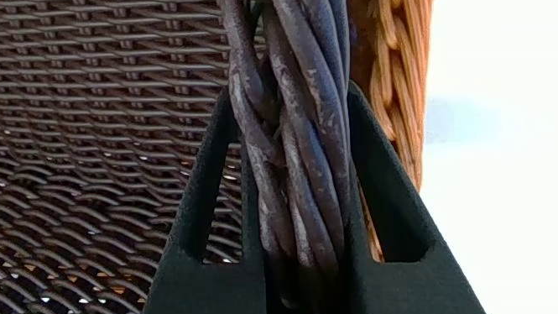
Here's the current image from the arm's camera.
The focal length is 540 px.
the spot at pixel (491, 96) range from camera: 24.5cm
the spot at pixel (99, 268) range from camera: 20.3cm
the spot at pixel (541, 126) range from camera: 24.3cm
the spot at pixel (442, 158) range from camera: 26.5cm
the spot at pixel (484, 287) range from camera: 28.4cm
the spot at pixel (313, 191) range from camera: 8.7cm
